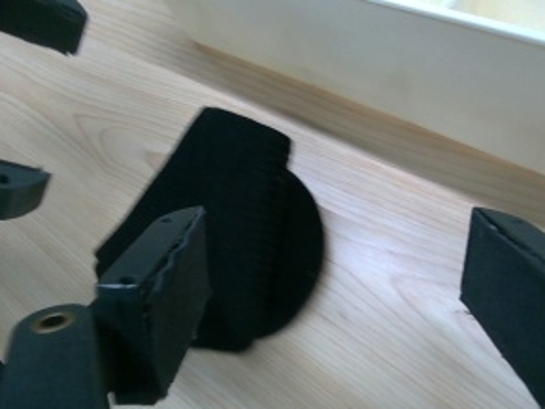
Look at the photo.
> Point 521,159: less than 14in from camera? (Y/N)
Y
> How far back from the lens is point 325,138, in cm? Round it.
21cm
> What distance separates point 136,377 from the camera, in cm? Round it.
7cm
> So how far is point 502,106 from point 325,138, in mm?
87mm
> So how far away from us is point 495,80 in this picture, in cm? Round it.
13cm
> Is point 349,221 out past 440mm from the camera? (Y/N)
N
